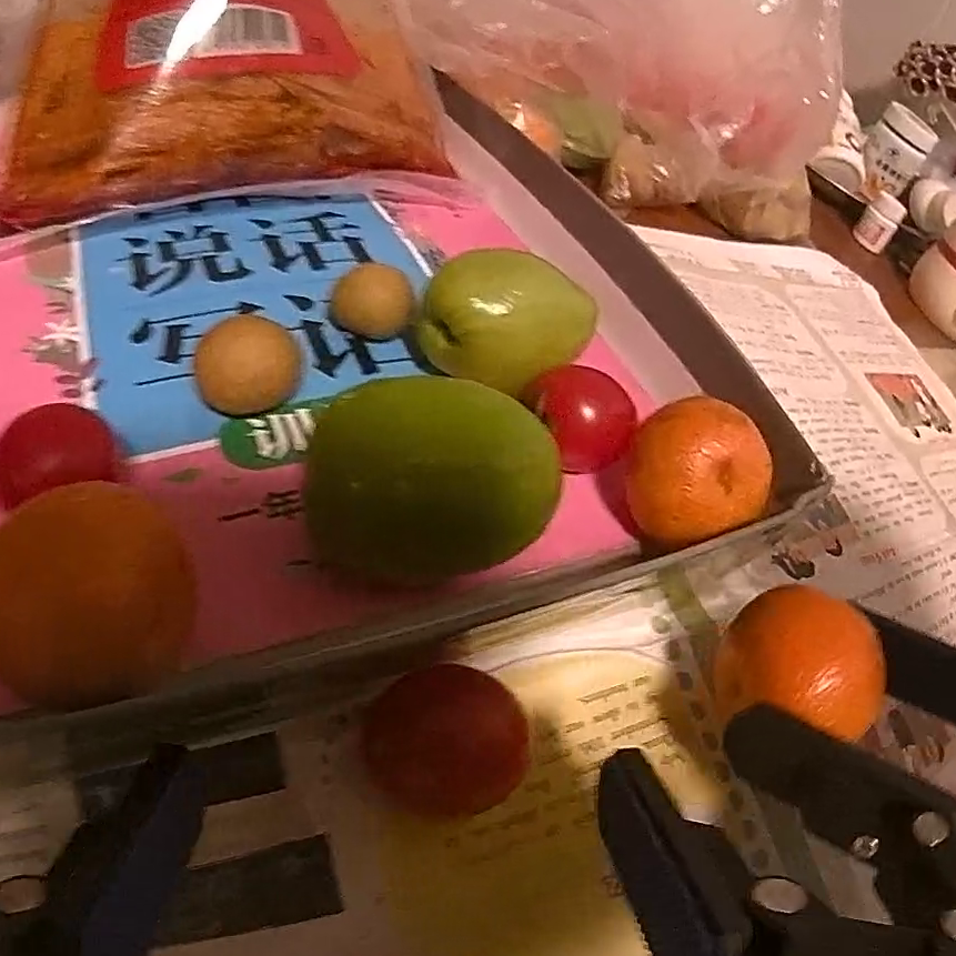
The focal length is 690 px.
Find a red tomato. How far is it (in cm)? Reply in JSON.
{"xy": [442, 741], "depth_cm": 11.8}
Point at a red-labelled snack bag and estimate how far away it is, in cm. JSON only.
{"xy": [213, 39], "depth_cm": 17.2}
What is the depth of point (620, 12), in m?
0.217
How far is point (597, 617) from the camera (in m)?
0.166
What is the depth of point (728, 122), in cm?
25.8
